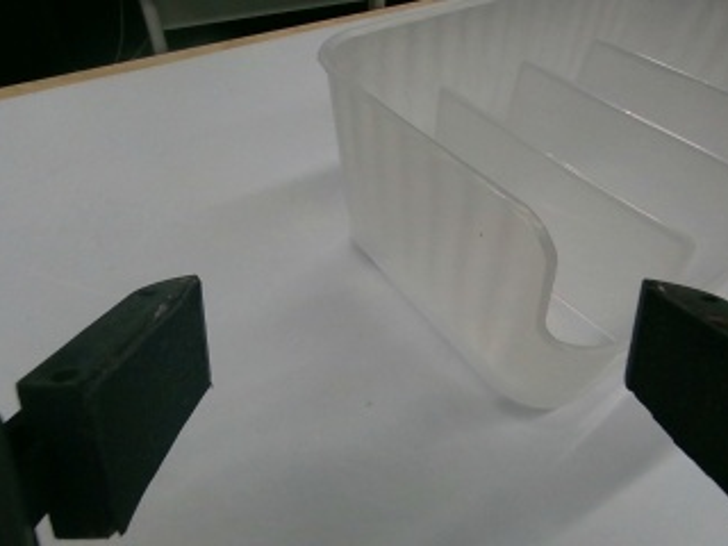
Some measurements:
> Tell me the distance from the viewpoint to pixel column 353, row 280. Measure in millimetres.
228 mm
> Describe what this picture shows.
A translucent plastic bin with dividers sits on a white surface, with two dark gripper fingers at the left and right edges.
> Pixel column 114, row 401 vs pixel column 260, row 226, which is nearer the lens?
pixel column 114, row 401
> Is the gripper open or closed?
It is open.
> When you look at this photo, can you tell me which of the two, the spot near column 117, row 205 or the bin near column 478, row 242, is positioned farther away from the camera that took it?
the spot near column 117, row 205
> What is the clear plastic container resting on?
The clear plastic container is resting on a white tabletop.
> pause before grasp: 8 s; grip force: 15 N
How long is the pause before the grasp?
The pause before the grasp is 8 s.
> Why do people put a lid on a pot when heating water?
A lid keeps the heat in, so the water boils sooner.
